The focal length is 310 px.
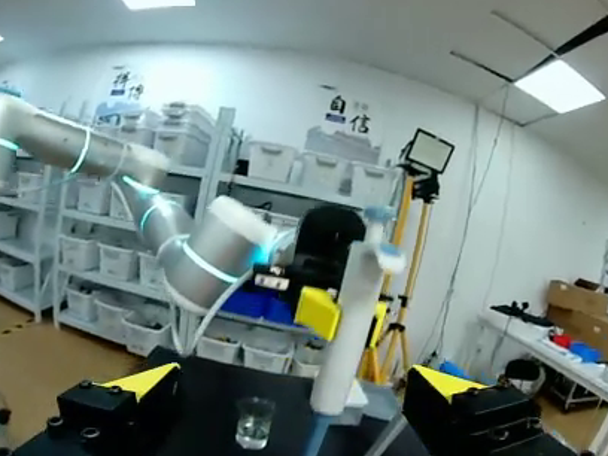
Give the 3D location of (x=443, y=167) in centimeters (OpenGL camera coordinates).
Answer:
(84.1, 38.0, -175.6)

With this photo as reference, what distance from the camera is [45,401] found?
105.0 cm

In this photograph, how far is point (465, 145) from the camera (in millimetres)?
2503

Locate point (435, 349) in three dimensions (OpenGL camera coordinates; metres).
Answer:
(1.198, -1.066, -2.500)

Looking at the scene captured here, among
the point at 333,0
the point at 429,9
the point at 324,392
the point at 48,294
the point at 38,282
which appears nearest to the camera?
the point at 324,392

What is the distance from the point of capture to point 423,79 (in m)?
2.431

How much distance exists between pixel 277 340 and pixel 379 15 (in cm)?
236.6

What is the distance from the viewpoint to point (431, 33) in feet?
5.725

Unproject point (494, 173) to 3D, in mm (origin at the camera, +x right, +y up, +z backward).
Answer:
(1771, 548, -2535)

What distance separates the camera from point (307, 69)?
2431mm

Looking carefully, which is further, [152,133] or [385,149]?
[385,149]

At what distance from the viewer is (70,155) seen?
0.488 m

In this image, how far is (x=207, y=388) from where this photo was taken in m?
0.630

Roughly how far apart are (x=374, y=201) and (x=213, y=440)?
1680mm

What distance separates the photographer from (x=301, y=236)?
0.300 meters

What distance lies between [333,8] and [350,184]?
1.257 metres

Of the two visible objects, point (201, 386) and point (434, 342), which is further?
point (434, 342)

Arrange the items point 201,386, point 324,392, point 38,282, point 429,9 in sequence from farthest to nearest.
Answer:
point 38,282 → point 429,9 → point 201,386 → point 324,392

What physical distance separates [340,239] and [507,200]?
295.6cm

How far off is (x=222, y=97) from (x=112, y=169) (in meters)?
2.068

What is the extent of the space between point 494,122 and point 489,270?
1413 mm

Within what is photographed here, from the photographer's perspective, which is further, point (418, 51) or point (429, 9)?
point (418, 51)

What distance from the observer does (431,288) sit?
2503 mm
